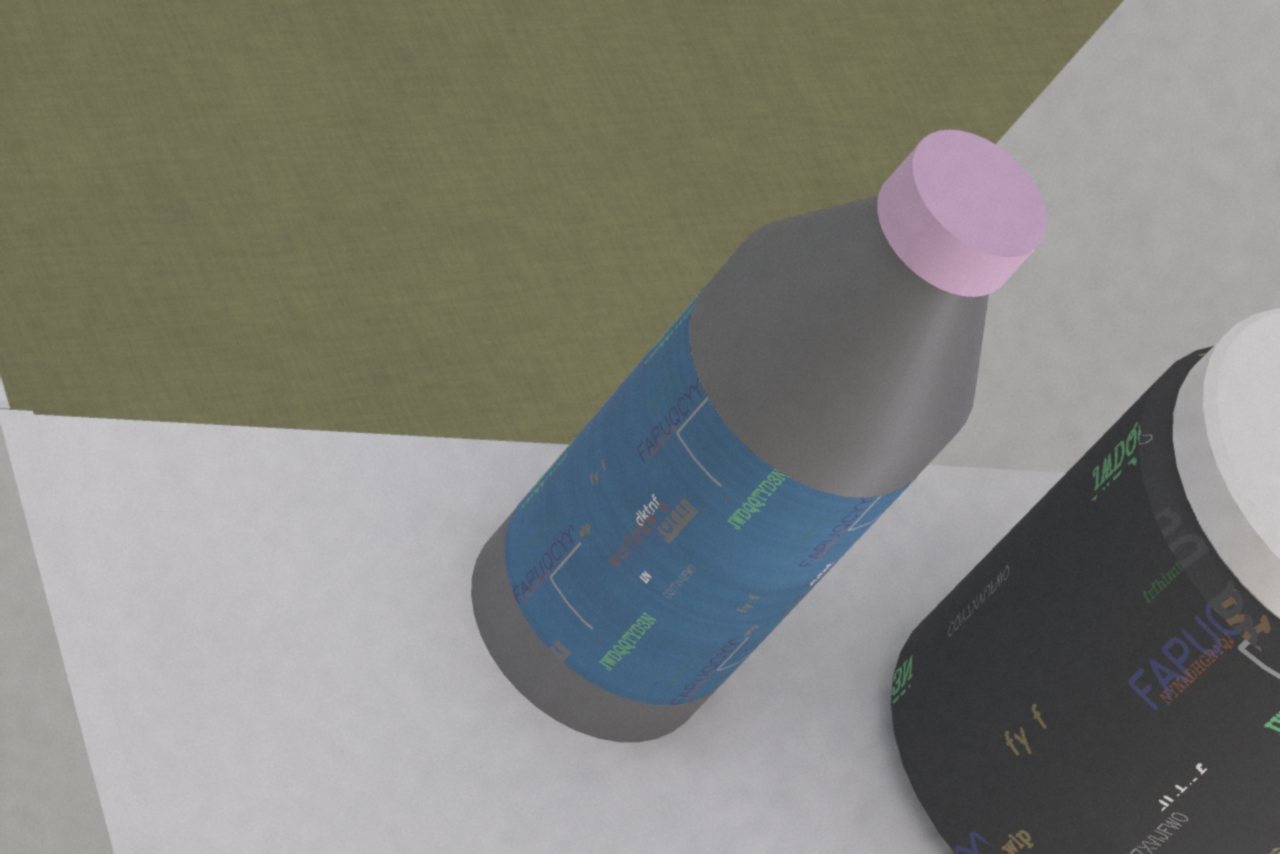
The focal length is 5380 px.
From the point at (13, 460) to the bottle at (754, 444) it is one hundred fifty-one millimetres.
From the point at (359, 749) to the point at (997, 190) it is one hundred seventy-four millimetres.
From the point at (58, 673) to the point at (965, 427) it is five hundred thirty-three millimetres.
From the point at (1274, 241) to the point at (1189, 56) it is sixty-three millimetres.
The bottle at (754, 444) is at a depth of one thousand forty-five millimetres.
The depth of the point at (359, 749) is one thousand seventy-eight millimetres.
